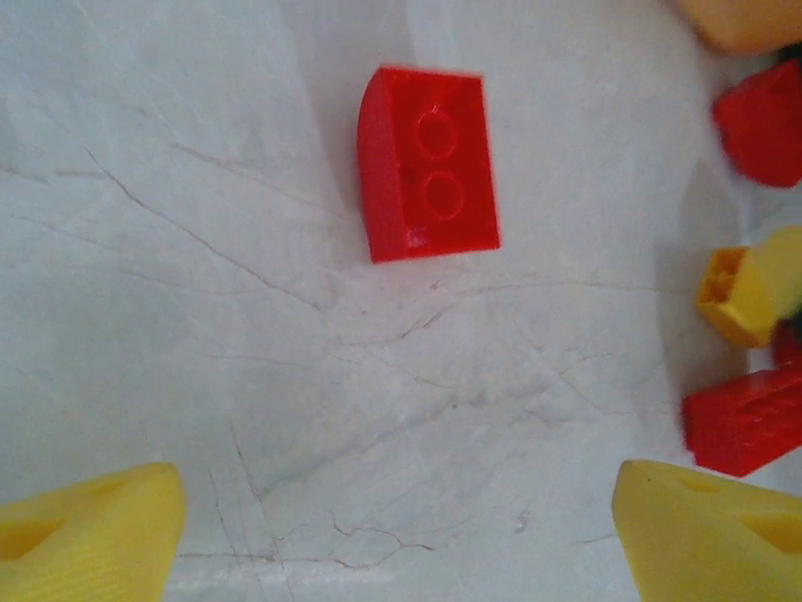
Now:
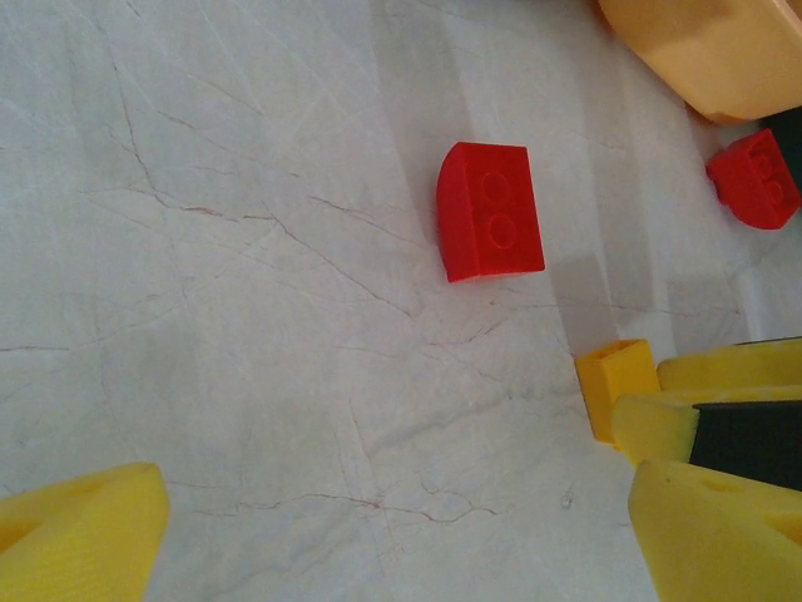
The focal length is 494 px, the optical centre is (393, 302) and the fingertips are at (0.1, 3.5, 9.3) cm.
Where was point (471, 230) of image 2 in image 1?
[398, 195]
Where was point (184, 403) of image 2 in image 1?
out of view
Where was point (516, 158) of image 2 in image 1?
[467, 91]
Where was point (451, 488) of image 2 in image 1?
[374, 525]
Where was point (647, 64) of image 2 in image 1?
out of view
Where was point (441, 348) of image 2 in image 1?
[363, 348]
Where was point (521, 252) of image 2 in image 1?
[470, 224]
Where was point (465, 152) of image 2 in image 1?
[391, 82]
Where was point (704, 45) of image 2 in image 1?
out of view
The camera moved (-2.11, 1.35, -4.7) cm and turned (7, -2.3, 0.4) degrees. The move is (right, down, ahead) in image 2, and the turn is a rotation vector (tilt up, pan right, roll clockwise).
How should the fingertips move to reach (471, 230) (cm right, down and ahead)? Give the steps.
Match in image 1: (398, 195)
Lens distortion: small
With the camera's turn undone = (398, 195) rotated by (-7, 2.3, -0.4) degrees = (417, 257)
Parallax in x = 417 - 471 = -54 px
Pixels from centre = 417 - 393 = 24 px
Depth = (focal length × move right - pixels from centre × move ahead) / parallax = (494 × (-2.11) - 24 × (-4.7)) / (-54) = (-1042.34 - (-112.8)) / (-54) = -929.54 / (-54) = 17.2 cm
Right of the camera = (x - centre x) × depth / focal length = (471 - 393) × 17.2 / 494 = 2.7 cm
Down from the camera = (y - centre y) × depth / focal length = (230 - 302) × 17.2 / 494 = -2.5 cm
Offset = (right, down, depth) - fingertips = (2.7, -2.5, 17.2) - (0.1, 3.5, 9.3) = (2.6, -6.0, 7.9) cm
Between the fingers? no
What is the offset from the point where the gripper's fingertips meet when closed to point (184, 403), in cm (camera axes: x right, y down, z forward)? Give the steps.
Match in image 1: out of view, so can't triangulate
Depth by eye ≈ 14.5 cm
Right of the camera = (x - centre x) × depth / focal length = (184 - 393) × 14.5 / 494 = -6.1 cm
Down from the camera = (y - centre y) × depth / focal length = (403 - 302) × 14.5 / 494 = 3.0 cm
Offset = (right, down, depth) - fingertips = (-6.1, 3.0, 14.5) - (0.1, 3.5, 9.3) = (-6.2, -0.5, 5.2) cm
Between the fingers? no
